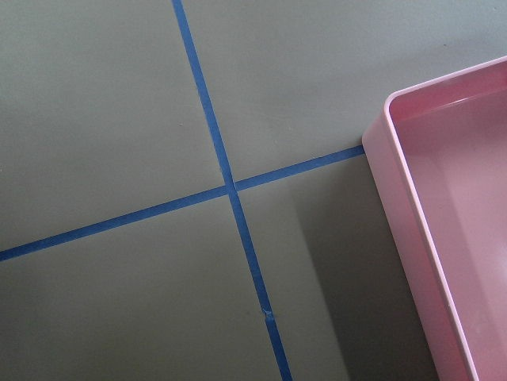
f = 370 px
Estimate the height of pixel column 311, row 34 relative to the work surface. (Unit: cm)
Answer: 0.0 cm
